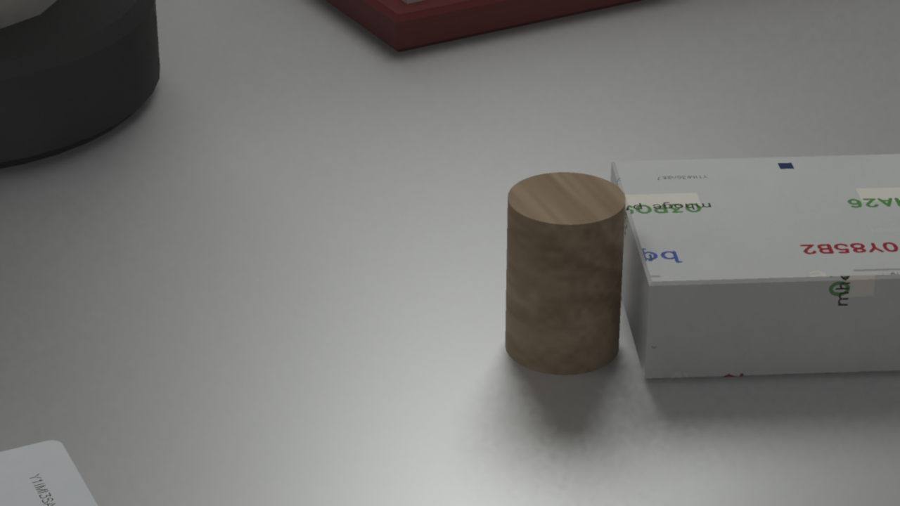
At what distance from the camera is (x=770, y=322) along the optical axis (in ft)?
1.781

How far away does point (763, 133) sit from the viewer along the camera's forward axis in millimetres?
684

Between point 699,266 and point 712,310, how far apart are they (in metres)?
0.012

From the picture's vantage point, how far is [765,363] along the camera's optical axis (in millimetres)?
548

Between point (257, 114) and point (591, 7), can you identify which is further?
point (591, 7)

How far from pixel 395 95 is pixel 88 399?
0.672 ft

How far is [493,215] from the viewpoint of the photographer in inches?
24.87

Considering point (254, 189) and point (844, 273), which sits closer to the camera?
point (844, 273)

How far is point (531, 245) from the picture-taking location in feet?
1.761

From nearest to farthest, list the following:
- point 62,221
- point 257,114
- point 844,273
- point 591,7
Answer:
point 844,273 → point 62,221 → point 257,114 → point 591,7

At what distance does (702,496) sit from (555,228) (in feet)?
0.254

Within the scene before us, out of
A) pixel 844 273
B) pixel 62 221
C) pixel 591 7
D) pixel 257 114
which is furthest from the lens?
pixel 591 7

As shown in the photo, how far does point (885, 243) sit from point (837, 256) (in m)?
0.016

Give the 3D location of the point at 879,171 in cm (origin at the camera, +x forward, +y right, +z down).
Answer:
(59.3, 11.9, -2.3)

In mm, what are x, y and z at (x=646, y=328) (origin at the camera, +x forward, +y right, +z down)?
(542, 50, 19)

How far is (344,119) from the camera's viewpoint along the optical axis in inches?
27.26

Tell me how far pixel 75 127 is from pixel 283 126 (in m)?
0.067

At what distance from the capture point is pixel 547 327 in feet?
1.789

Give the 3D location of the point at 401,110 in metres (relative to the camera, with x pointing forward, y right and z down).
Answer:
(0.698, -0.016, -0.047)

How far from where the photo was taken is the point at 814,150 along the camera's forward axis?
672 millimetres

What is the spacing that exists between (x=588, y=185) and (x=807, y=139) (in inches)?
5.98

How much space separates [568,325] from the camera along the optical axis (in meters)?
0.544
